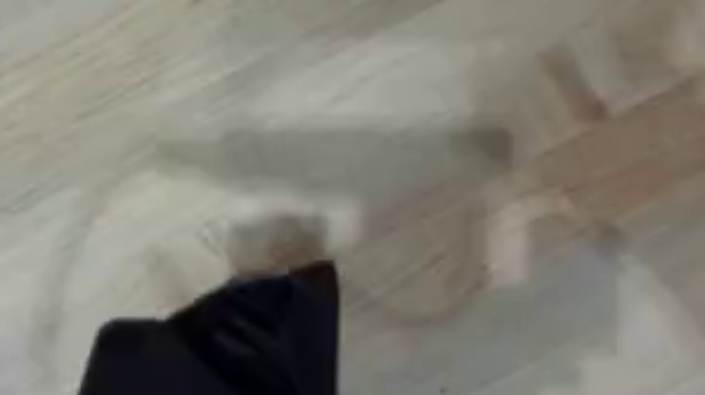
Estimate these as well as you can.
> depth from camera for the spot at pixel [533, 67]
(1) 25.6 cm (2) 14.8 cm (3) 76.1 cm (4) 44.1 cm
(4) 44.1 cm
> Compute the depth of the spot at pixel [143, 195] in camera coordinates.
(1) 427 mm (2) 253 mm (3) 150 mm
(1) 427 mm
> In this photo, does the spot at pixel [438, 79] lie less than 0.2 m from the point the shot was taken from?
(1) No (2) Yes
(1) No
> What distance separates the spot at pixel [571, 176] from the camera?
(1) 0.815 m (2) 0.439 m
(2) 0.439 m
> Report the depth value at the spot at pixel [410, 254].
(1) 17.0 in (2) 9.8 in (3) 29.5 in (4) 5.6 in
(1) 17.0 in
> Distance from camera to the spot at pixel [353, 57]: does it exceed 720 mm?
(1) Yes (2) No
(2) No
